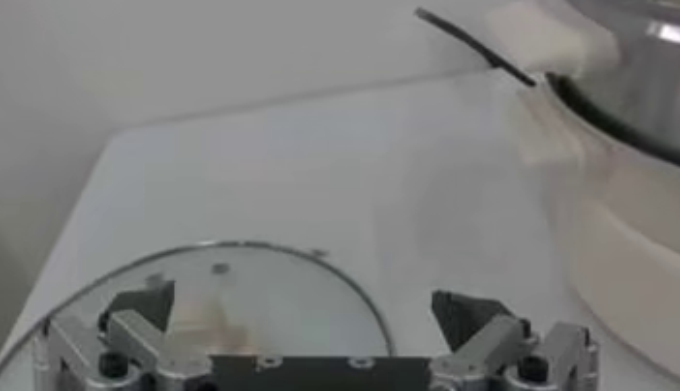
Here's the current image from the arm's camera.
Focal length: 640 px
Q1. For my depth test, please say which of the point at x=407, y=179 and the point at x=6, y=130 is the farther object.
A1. the point at x=6, y=130

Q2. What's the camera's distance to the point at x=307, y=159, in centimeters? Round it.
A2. 64 centimetres

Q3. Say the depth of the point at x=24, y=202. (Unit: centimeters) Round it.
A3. 81 centimetres

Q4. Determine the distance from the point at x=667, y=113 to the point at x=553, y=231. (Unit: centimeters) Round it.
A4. 22 centimetres

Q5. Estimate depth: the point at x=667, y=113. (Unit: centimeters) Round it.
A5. 30 centimetres

